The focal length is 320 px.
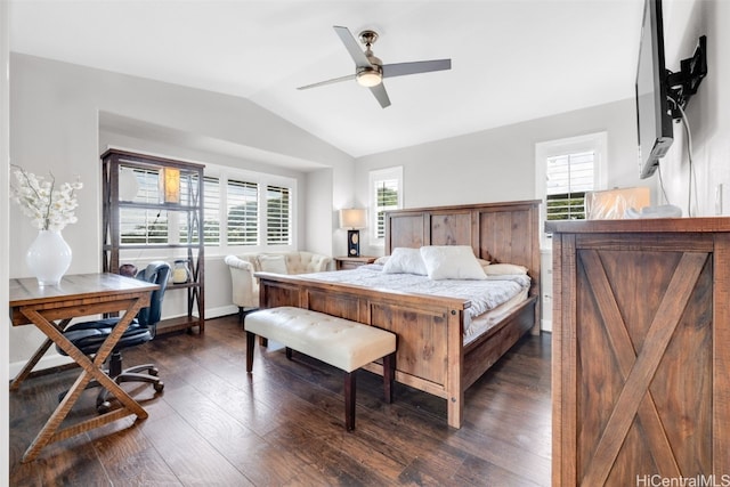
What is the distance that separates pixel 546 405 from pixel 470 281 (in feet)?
4.62

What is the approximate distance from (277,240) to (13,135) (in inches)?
125

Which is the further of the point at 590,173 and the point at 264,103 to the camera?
the point at 264,103

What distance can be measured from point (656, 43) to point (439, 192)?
134 inches

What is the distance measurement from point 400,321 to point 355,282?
920mm

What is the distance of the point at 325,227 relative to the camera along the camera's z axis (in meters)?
5.34

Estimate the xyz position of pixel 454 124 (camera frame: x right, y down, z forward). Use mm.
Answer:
(1168, -1548, 4156)

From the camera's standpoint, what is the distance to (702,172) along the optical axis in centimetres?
138

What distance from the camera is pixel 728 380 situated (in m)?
0.77

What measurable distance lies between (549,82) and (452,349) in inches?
114

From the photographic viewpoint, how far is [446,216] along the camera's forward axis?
4.41 metres

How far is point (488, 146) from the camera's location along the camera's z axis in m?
4.12

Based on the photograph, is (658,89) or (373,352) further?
(373,352)

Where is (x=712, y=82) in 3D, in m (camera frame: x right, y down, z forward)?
(1.36, -0.63, 1.24)

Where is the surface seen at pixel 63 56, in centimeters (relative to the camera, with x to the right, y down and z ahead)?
(-258, -160, 272)

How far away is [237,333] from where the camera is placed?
3.74 meters

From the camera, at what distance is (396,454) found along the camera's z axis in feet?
5.45

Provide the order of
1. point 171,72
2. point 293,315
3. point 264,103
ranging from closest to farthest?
point 293,315 < point 171,72 < point 264,103

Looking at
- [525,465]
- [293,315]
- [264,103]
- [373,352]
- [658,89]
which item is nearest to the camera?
[658,89]

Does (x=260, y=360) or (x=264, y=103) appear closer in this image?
(x=260, y=360)

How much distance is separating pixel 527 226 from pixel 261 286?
3.07 m

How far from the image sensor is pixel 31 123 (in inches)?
105

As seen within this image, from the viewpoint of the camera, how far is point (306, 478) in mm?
1497
